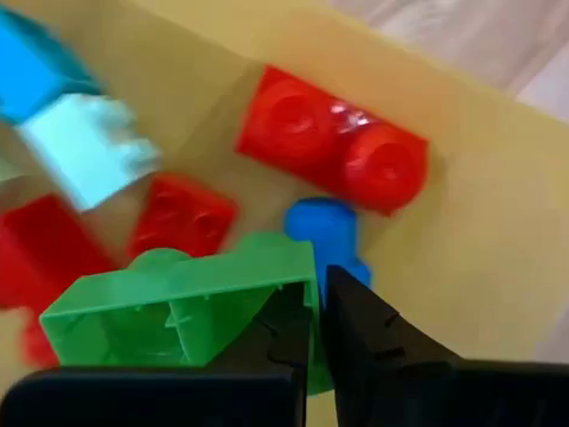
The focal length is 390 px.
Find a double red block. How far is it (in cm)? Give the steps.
Location: (311, 135)
Endpoints: (250, 107), (423, 185)
Span in the image = sqrt((423 - 250)**2 + (185 - 107)**2) = 190 px
Real span ~ 5.8 cm
Depth = focal length * real span / span in the image = 390 * 5.8 / 190 = 11.9 cm
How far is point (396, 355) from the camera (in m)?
0.061
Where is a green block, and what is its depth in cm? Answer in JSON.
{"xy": [158, 313], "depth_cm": 9.8}
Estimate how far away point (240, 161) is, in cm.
15.4
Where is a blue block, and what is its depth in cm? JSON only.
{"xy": [7, 58], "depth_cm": 11.2}
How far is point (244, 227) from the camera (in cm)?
16.1
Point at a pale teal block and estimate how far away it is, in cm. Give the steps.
Location: (95, 155)
Endpoints: (59, 99), (121, 189)
Span in the image = sqrt((121 - 59)**2 + (189 - 99)**2) = 109 px
Real span ~ 3.2 cm
Depth = focal length * real span / span in the image = 390 * 3.2 / 109 = 11.4 cm
